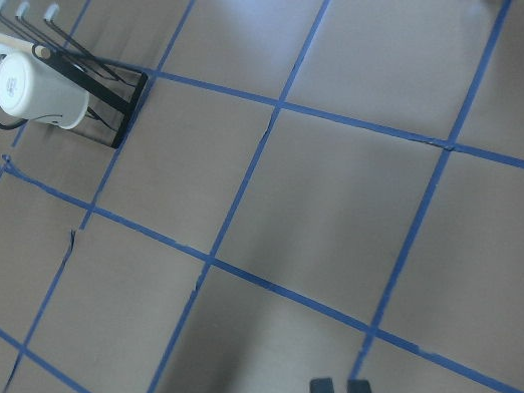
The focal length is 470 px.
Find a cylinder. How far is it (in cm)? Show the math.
Position in the image: (32, 90)
Edges: (27, 119), (52, 69)
Apparent size = √((52 − 27)² + (119 − 69)²) = 56 px
Actual size ≈ 7.5 cm
Distance from the camera = focal length × actual size / apparent size = 470 × 7.5 / 56 = 62.9 cm
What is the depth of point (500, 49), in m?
0.565
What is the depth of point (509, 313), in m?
0.491
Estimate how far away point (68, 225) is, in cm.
74.1
